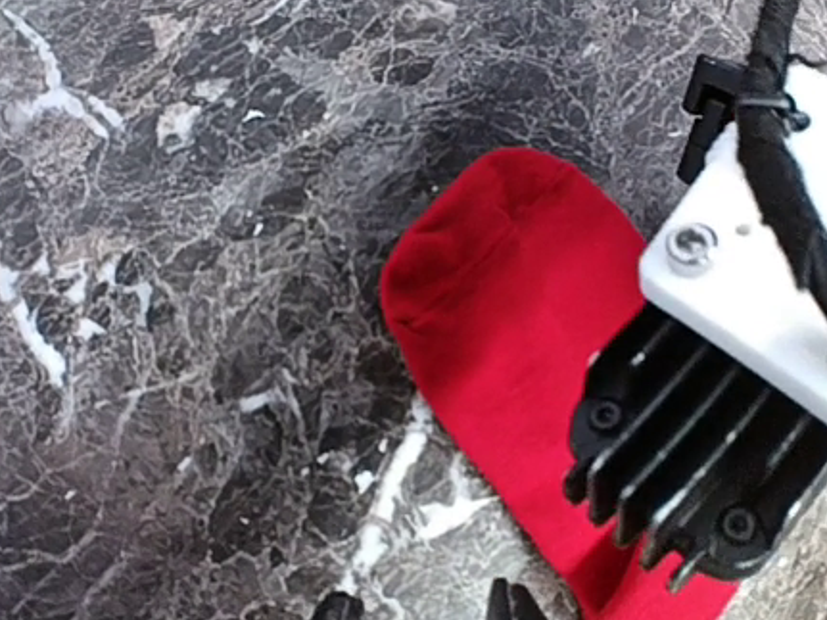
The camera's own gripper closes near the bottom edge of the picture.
1. Where does the bright red soft fabric sock at (x=511, y=283) sit laterally compared with the fingertips?
[1] left by 2.4 cm [2] right by 2.4 cm
2
2. Am I supposed to move up or down in my camera frame to point at the bright red soft fabric sock at (x=511, y=283)?
[1] down [2] up
2
3. What is the distance between the camera and the bright red soft fabric sock at (x=511, y=283)?
[1] 6.9 cm [2] 27.2 cm [3] 17.2 cm [4] 10.9 cm
3
